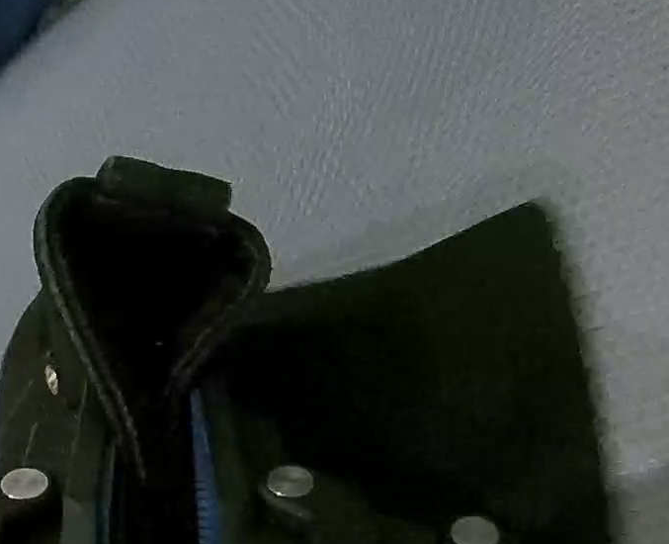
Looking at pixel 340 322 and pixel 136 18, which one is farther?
pixel 136 18

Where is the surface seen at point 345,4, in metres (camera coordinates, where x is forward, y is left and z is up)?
(0.276, -0.011, 0.128)

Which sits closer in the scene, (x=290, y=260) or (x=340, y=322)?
(x=340, y=322)

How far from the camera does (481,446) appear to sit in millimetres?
174

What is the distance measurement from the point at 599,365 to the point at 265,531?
12.9 centimetres

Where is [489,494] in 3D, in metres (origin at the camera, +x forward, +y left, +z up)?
(0.167, -0.049, -0.064)

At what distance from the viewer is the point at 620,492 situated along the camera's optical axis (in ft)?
0.504

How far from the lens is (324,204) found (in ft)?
0.822

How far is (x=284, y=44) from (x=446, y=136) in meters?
0.115

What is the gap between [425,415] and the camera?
0.185 m

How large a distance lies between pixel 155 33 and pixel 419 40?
216mm

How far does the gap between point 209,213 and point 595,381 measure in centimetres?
12.5

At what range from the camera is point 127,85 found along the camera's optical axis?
376 millimetres

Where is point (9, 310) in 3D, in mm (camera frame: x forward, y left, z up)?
(383, 225, -31)

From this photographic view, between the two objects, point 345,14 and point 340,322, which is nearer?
point 340,322

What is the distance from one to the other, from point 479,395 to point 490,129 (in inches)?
3.73

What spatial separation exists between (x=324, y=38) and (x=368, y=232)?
0.107 meters

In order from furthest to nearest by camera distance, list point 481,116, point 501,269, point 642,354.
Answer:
point 481,116
point 501,269
point 642,354

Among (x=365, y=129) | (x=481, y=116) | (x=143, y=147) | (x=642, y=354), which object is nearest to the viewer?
(x=642, y=354)

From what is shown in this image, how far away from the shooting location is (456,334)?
190 millimetres

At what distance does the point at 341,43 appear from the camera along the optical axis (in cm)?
27.1

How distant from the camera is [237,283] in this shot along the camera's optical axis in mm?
112

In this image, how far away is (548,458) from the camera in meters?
0.163
